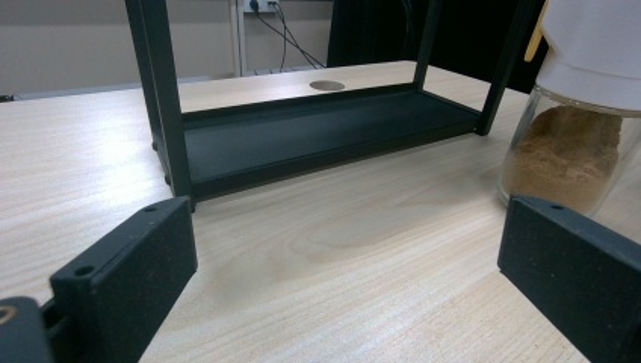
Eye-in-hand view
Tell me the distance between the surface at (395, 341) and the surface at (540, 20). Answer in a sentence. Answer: The surface at (395, 341) and the surface at (540, 20) sit about 15.9cm from each other.
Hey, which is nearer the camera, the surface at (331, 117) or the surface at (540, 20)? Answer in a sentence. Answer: Between the surface at (331, 117) and the surface at (540, 20), the one more in the foreground is the surface at (540, 20).
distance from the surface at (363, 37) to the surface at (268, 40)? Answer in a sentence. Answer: A straight line from the surface at (363, 37) to the surface at (268, 40) would be 41.0cm long.
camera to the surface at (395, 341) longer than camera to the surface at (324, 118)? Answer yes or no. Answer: No.
